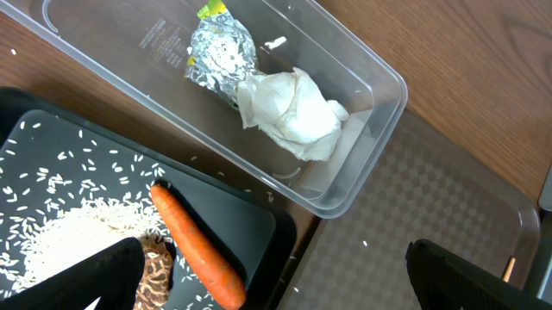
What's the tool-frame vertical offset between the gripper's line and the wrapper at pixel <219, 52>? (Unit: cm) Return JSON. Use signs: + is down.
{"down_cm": -4.5}
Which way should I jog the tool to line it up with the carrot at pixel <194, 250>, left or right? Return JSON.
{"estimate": "left"}
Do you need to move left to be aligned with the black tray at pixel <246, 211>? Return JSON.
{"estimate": true}
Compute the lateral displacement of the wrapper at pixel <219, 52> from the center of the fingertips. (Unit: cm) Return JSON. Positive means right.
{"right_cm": -5.1}
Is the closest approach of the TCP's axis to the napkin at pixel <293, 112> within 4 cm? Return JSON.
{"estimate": true}
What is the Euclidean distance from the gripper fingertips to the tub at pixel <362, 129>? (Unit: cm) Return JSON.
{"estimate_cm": 18.5}
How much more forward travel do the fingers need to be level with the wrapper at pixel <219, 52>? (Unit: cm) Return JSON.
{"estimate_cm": 19.0}
